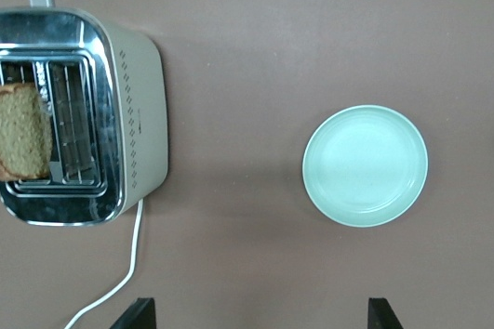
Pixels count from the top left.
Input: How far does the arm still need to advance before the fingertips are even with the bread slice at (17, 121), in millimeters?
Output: 233 mm
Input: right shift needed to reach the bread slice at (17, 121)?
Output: no
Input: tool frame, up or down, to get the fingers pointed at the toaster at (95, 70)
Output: up
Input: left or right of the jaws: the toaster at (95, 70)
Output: left
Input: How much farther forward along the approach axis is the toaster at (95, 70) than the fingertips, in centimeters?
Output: 24.2 cm
